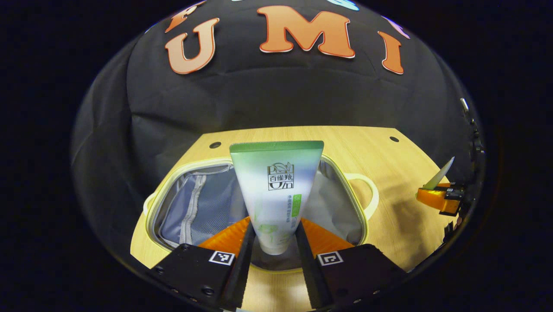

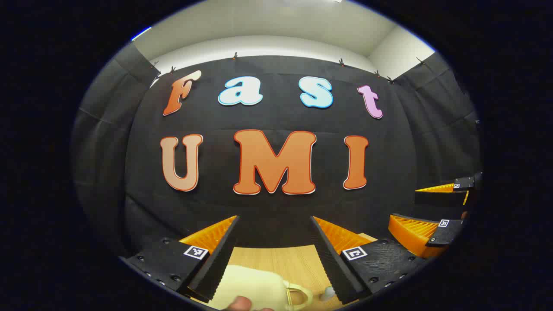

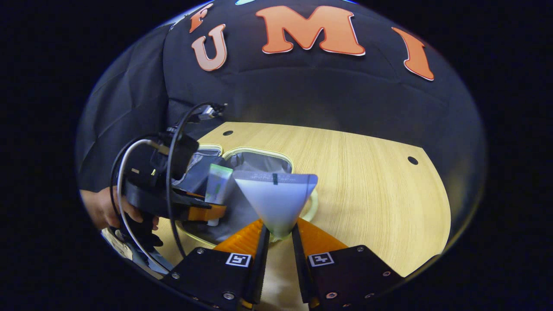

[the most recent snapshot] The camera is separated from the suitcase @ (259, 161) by 16 inches.
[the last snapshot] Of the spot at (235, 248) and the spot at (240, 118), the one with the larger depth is the spot at (240, 118).
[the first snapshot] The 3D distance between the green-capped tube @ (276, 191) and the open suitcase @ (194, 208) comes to 11 inches.
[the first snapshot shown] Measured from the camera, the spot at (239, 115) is 23 inches away.
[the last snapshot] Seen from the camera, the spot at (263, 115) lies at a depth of 26 inches.
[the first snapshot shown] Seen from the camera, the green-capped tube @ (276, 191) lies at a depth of 3 inches.
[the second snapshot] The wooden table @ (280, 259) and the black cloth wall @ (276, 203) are 14 inches apart.
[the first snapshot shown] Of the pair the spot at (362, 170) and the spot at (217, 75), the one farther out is the spot at (217, 75).
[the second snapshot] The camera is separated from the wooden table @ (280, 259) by 19 inches.
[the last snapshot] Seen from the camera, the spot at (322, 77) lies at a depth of 15 inches.
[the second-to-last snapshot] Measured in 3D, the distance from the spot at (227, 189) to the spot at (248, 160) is 7 inches.
